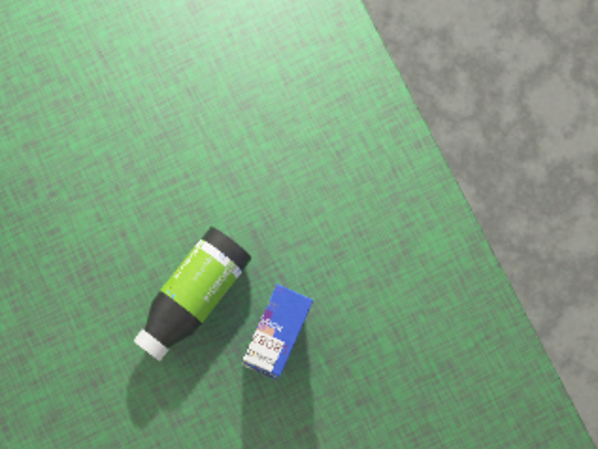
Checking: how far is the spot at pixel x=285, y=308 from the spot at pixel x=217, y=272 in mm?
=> 95 mm
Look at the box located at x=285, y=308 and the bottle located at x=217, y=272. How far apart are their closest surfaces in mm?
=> 35 mm
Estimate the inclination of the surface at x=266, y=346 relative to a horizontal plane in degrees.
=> 0°
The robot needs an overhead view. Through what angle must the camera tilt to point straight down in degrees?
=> 11°
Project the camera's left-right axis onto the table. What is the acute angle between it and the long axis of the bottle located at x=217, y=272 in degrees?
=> 53°
